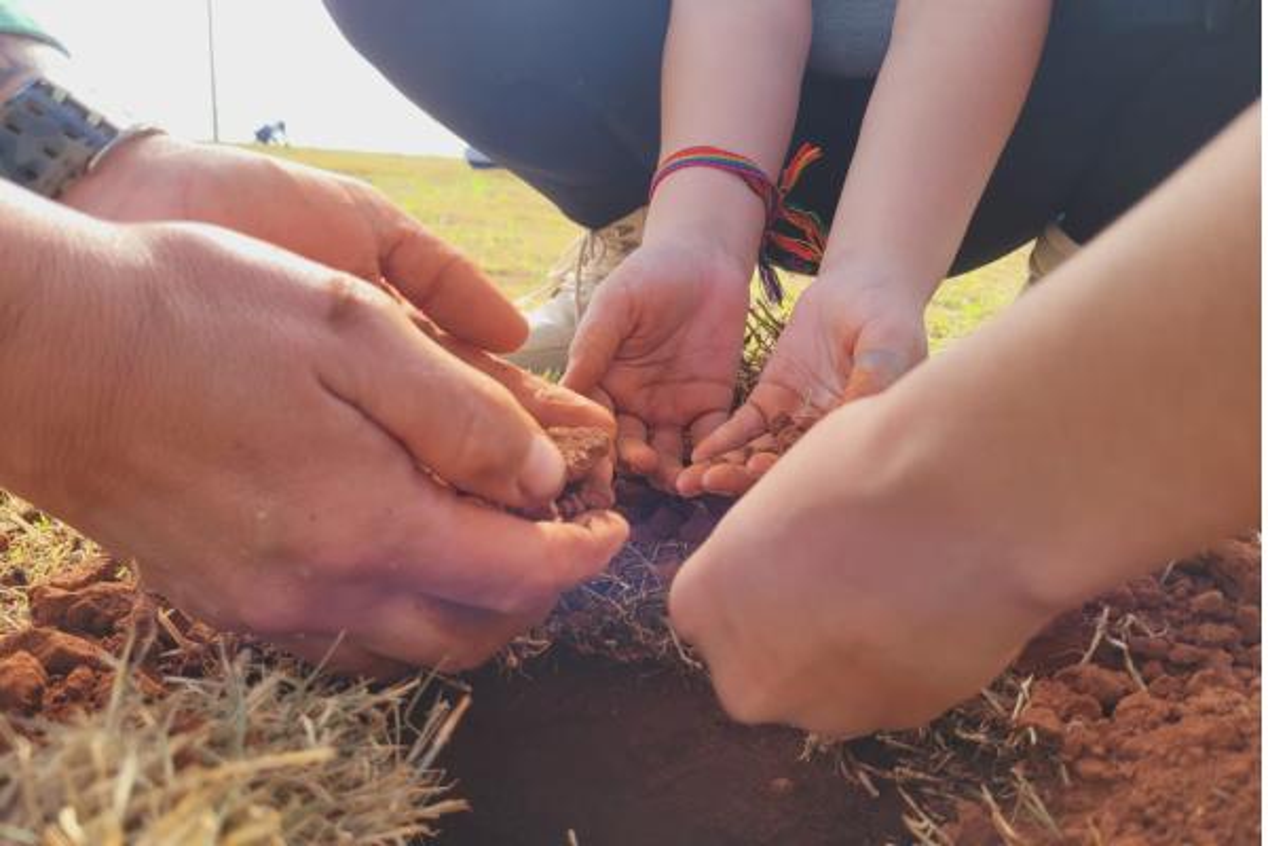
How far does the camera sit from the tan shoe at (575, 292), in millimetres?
around 943 millimeters
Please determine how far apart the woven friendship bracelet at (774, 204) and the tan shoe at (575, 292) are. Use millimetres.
around 169 millimeters
